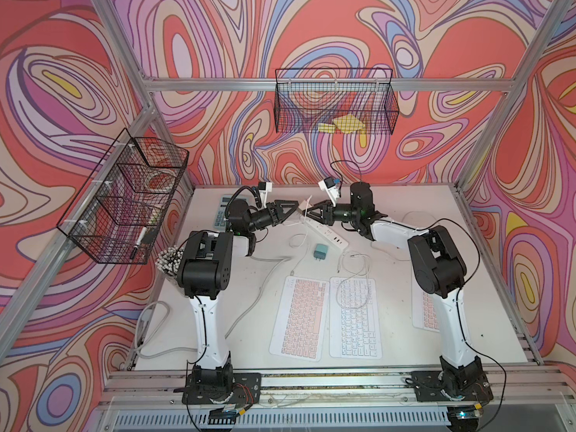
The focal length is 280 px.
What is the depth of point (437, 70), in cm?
90.7
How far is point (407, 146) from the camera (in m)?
1.131
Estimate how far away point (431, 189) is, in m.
1.255
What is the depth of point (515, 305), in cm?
94.1
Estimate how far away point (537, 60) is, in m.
0.844
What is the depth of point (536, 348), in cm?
86.0
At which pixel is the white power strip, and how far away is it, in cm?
(318, 233), 105.6 cm
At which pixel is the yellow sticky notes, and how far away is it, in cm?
(346, 123), 93.3 cm
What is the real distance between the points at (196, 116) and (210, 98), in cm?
9.3
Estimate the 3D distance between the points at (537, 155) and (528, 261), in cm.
32.3
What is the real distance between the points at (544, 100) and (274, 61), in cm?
80.7
